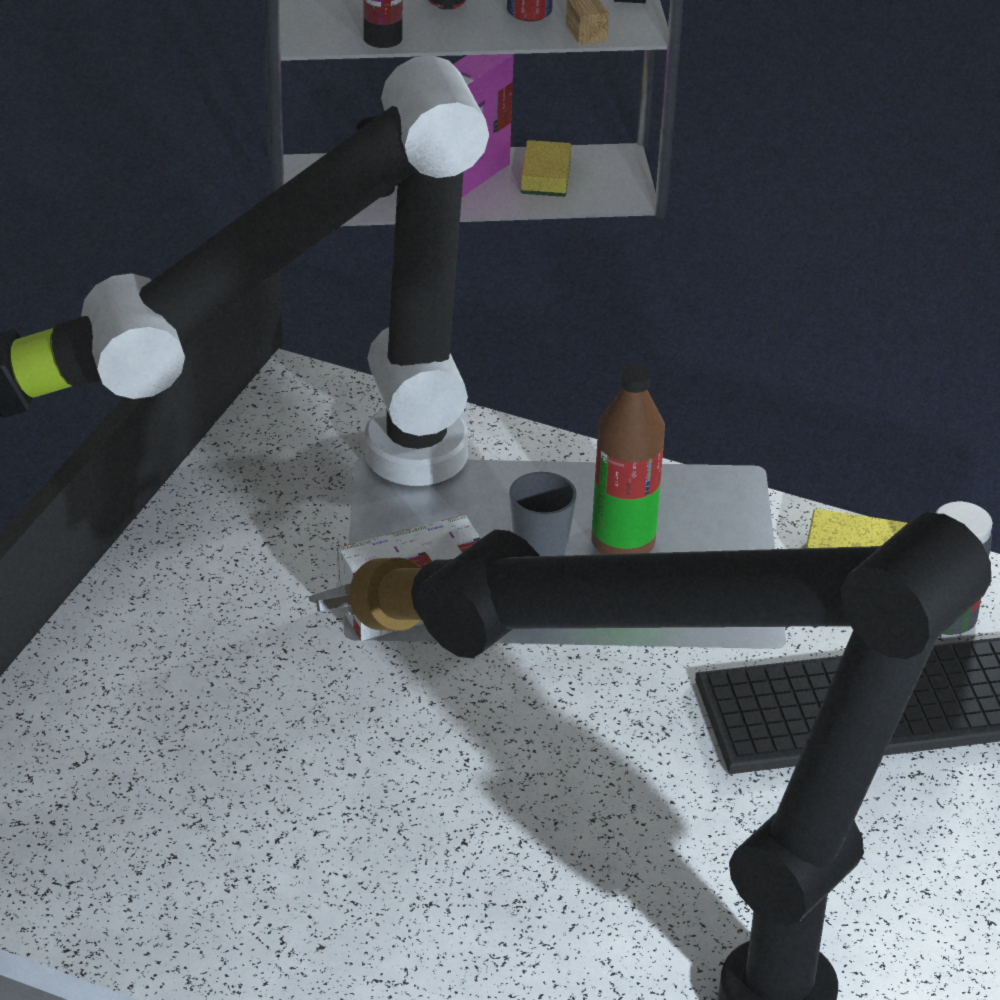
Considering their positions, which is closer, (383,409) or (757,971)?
(757,971)

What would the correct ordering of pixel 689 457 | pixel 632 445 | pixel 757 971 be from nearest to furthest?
pixel 757 971
pixel 632 445
pixel 689 457

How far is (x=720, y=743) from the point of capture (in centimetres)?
259.2

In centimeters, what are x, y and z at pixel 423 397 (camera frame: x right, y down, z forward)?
(-7.8, -10.5, 282.2)

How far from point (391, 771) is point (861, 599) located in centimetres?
70.6

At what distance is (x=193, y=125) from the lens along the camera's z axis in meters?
4.600

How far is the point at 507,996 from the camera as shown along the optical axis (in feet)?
7.740

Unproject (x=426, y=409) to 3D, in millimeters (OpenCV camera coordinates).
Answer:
(-75, -93, 2833)

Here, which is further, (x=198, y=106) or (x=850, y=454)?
(x=198, y=106)

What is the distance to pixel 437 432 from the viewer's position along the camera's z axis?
9.371ft

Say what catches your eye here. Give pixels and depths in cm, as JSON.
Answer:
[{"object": "keyboard", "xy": [793, 692], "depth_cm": 264.1}, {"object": "bottle", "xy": [628, 468], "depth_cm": 273.0}]

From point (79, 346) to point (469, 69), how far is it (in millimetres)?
1840

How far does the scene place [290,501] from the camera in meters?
2.864

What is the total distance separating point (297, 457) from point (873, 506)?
1207 millimetres

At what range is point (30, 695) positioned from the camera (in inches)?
103.52

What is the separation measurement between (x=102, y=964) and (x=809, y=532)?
0.855 m

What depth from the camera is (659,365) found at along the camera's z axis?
411.7 centimetres

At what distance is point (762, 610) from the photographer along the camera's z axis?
206.0cm
